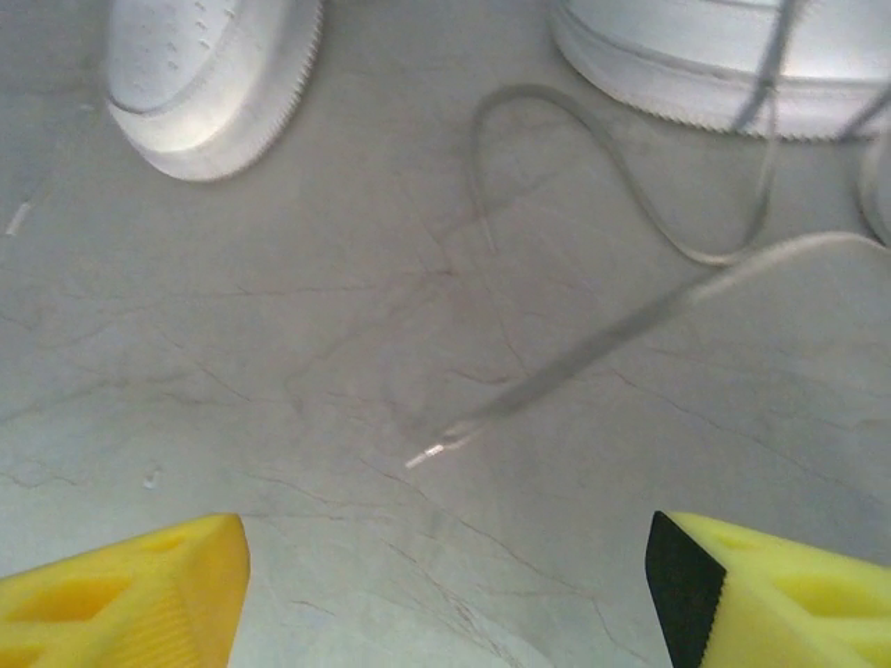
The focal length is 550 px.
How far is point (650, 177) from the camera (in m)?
0.244
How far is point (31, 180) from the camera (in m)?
0.294
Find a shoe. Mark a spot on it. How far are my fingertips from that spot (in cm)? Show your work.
Where the fingertips would meet: pixel (447, 542), depth ≈ 9.3 cm
Shoe: pixel (209, 75), depth ≈ 24.0 cm
Ahead = object depth − fingertip depth = 24.0 − 9.3 = 14.7 cm
Right of the fingertips ≈ -10.3 cm
Down from the fingertips ≈ -15.0 cm
Total distance = √(ahead² + right² + down²) = √(14.7² + (-10.3)² + (-15.0)²) = 23.4 cm
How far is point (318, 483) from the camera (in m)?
0.228
